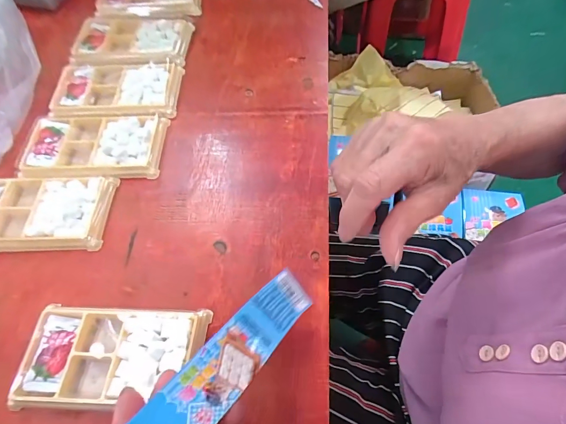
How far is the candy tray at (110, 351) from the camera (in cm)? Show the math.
Endpoints: (7, 405), (212, 313)
Physical span ≈ 17.7 cm
Span in pixels = sqrt((212 - 7)^2 + (405 - 313)^2) = 225 px
Focal length ≈ 340 px
Distance from the camera = focal length * physical span / span in pixels = 340 * 17.7 / 225 = 26.7 cm
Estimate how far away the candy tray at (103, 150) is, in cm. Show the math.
Endpoints: (26, 145), (163, 148)
Physical span ≈ 14.1 cm
Span in pixels = sqrt((163 - 26)^2 + (148 - 145)^2) = 137 px
Distance from the camera = focal length * physical span / span in pixels = 340 * 14.1 / 137 = 35.0 cm
